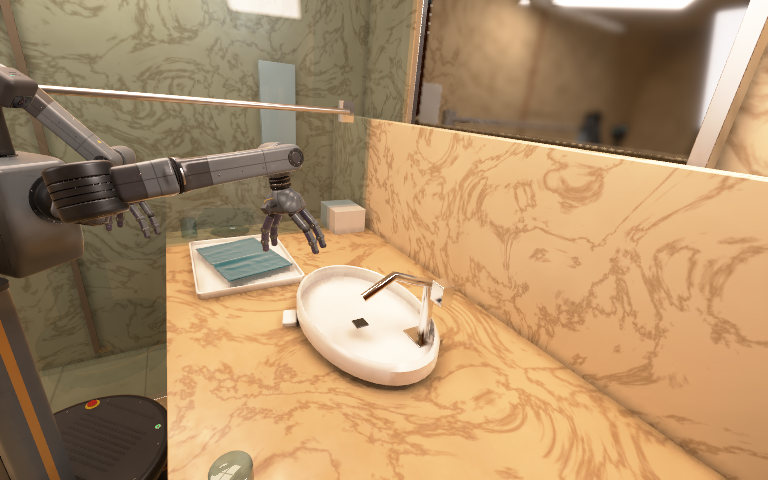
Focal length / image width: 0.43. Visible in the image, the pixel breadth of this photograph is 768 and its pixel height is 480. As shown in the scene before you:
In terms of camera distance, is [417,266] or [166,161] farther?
[417,266]

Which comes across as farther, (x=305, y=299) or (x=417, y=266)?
(x=417, y=266)

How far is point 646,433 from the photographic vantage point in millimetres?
818

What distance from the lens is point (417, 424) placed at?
789mm

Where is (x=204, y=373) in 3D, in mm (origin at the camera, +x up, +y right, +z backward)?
(-340, -457, -880)

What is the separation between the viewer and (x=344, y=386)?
877 millimetres

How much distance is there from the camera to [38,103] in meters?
1.036

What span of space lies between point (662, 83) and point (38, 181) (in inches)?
63.47

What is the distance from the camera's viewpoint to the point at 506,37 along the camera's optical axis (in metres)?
1.273

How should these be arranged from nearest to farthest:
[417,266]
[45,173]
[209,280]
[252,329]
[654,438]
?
[45,173] < [654,438] < [252,329] < [209,280] < [417,266]

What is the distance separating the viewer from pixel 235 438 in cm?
72.1

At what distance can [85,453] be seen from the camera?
125.2 centimetres

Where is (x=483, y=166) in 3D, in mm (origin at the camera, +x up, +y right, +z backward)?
(255, 345, -1199)

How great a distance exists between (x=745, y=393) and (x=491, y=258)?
67.4 cm

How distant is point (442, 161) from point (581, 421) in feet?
3.150

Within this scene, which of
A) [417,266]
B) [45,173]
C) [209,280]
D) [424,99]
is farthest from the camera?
[424,99]

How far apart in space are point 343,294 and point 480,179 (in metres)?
0.641

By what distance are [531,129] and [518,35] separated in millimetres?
338

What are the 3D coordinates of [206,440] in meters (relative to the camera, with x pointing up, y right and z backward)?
(-0.413, -0.366, -0.712)

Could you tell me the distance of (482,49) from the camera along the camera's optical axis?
137.4 cm

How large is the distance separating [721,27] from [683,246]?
0.514m

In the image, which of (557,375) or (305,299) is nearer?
(557,375)

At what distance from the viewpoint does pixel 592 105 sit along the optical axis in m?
1.043
